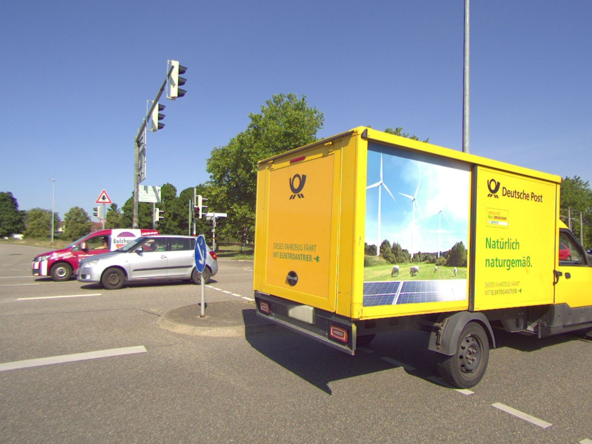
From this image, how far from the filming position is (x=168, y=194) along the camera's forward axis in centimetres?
7308

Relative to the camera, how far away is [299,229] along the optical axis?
2.76 m

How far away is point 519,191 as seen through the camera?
4.32 m

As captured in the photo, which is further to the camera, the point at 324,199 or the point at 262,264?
the point at 324,199

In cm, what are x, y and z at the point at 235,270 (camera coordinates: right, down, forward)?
(-46, 35, 285)

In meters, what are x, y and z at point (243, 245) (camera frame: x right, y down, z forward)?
(-0.39, 0.17, 2.81)

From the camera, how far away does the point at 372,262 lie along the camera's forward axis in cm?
316

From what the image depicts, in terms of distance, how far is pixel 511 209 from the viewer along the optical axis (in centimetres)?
425

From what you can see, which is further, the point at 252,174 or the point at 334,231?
the point at 334,231

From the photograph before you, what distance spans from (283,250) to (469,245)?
2172mm

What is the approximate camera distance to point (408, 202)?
342 cm

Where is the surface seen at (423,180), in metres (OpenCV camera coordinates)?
(1.11, -0.35, 3.37)

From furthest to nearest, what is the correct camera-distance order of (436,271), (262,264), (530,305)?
(530,305)
(436,271)
(262,264)

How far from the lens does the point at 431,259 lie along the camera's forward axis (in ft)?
11.5

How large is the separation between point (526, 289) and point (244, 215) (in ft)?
11.7

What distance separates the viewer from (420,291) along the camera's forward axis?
10.8 ft

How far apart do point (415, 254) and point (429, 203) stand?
47cm

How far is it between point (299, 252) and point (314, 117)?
3.08 feet

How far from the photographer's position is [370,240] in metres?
3.16

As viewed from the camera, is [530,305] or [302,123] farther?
[530,305]

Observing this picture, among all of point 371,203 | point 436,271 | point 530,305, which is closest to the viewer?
point 371,203

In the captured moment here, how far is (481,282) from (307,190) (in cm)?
225

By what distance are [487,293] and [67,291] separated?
9.04 m
